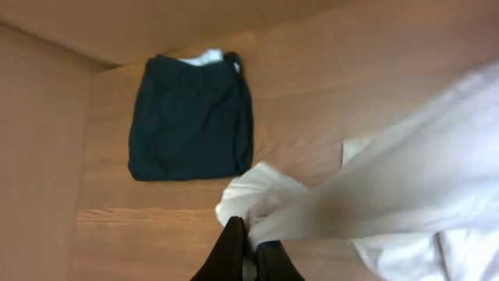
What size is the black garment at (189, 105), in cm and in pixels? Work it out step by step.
Physical size ≈ 24.5 cm
Edges: (188, 64), (191, 179)
Apparent size = √((191 − 188)² + (179 − 64)²) = 115 px
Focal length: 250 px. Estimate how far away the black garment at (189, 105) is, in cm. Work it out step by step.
Distance = focal length × physical size / apparent size = 250 × 24.5 / 115 = 53.3 cm
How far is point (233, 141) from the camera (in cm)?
46.0
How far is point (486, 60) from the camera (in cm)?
38.0
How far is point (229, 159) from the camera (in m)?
0.454
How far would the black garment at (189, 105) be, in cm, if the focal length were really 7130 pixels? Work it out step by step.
Distance = focal length × physical size / apparent size = 7130 × 24.5 / 115 = 1519.0 cm
